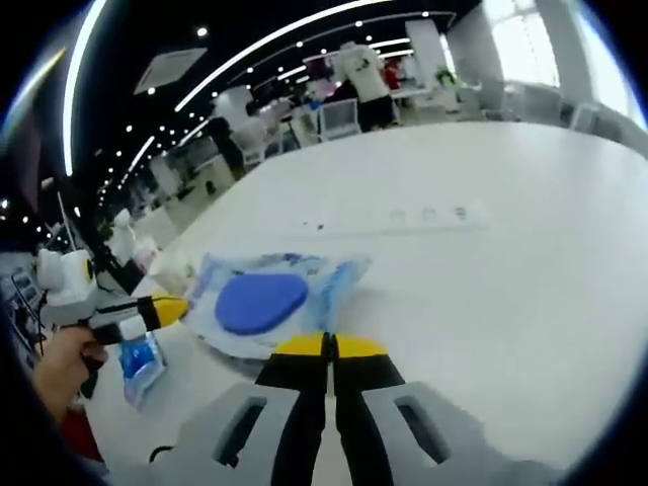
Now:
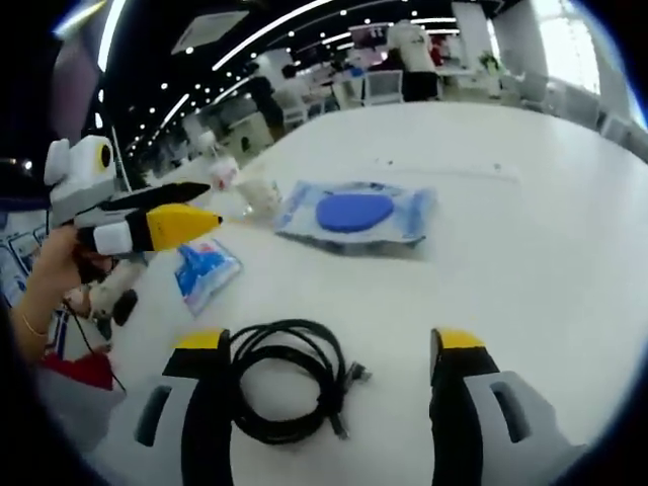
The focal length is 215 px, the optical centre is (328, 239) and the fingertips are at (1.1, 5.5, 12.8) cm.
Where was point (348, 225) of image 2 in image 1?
[246, 325]
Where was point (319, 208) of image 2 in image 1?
[221, 296]
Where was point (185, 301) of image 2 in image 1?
[127, 395]
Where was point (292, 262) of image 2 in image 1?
[198, 368]
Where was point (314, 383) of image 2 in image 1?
out of view
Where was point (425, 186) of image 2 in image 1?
[356, 254]
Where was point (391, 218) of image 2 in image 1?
[300, 311]
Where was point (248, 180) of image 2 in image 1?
[157, 268]
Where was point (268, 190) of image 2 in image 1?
[180, 276]
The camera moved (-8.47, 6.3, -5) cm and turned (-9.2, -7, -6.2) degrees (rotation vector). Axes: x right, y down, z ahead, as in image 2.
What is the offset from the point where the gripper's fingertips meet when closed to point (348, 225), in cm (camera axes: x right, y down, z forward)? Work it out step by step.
In image 1: (246, 325)
Lens distortion: too large to triangulate
Depth by eye ≈ 25.4 cm
Right of the camera = (x - centre x) × depth / focal length = (348 - 328) × 25.4 / 215 = 2.4 cm
Down from the camera = (y - centre y) × depth / focal length = (225 - 239) × 25.4 / 215 = -1.7 cm
Offset = (right, down, depth) - fingertips = (2.4, -1.7, 25.4) - (1.1, 5.5, 12.8) = (1.3, -7.2, 12.6) cm
Is that point where the fingertips would close? no
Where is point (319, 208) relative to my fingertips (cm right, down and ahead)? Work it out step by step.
In image 1: (221, 296)
Lens distortion: too large to triangulate
Depth by eye ≈ 30.3 cm
Right of the camera = (x - centre x) × depth / focal length = (319 - 328) × 30.3 / 215 = -1.3 cm
Down from the camera = (y - centre y) × depth / focal length = (208 - 239) × 30.3 / 215 = -4.4 cm
Offset = (right, down, depth) - fingertips = (-1.3, -4.4, 30.3) - (1.1, 5.5, 12.8) = (-2.4, -9.9, 17.5) cm
Is that point where the fingertips would close? no
